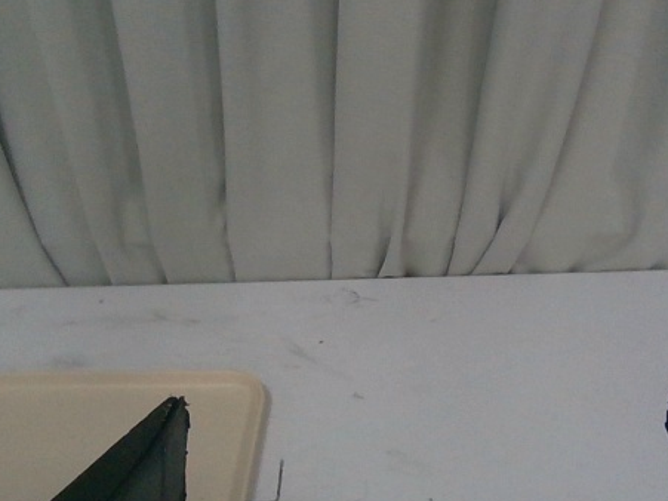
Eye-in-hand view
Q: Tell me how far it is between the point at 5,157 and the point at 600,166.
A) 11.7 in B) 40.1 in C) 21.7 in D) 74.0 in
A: C
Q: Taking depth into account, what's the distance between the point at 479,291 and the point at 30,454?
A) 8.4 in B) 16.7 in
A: B
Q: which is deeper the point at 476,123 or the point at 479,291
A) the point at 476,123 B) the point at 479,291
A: B
